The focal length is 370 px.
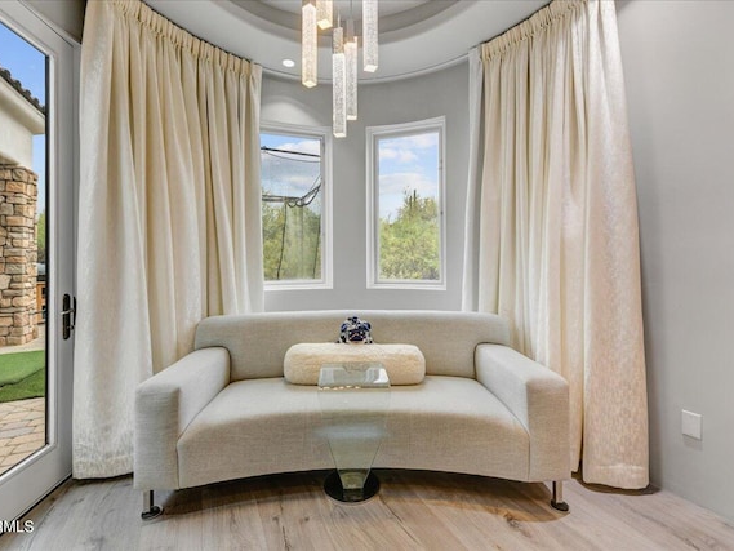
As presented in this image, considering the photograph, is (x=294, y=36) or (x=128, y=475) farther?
(x=294, y=36)

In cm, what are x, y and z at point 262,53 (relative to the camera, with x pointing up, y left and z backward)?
(158, 75, -258)

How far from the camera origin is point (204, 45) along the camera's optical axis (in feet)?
7.91

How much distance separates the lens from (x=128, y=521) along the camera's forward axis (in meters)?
1.55

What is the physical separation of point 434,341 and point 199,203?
1765mm

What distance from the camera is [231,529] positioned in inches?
59.7

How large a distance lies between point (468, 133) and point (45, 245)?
2736 mm

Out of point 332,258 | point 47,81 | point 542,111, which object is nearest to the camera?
point 47,81

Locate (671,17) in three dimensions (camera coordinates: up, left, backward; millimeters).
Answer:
(1202, -1415, -1765)

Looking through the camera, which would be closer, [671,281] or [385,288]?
[671,281]

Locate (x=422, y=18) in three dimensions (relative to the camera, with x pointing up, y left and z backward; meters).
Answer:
(1.69, -0.36, -2.43)

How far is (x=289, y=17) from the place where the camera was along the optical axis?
243 centimetres

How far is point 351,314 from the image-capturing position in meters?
2.42

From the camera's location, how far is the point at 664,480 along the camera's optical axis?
1.83 metres

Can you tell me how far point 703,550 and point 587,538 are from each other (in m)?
0.40

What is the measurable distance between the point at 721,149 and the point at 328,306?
2.52 meters

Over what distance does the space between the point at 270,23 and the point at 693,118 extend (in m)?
2.38

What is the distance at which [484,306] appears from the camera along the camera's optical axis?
8.30 ft

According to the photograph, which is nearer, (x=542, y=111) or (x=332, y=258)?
(x=542, y=111)

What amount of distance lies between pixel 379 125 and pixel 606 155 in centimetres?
177

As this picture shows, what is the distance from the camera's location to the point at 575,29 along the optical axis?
204 centimetres

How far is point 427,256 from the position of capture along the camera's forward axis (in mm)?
3104

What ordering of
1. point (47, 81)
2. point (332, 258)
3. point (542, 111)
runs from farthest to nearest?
point (332, 258) → point (542, 111) → point (47, 81)
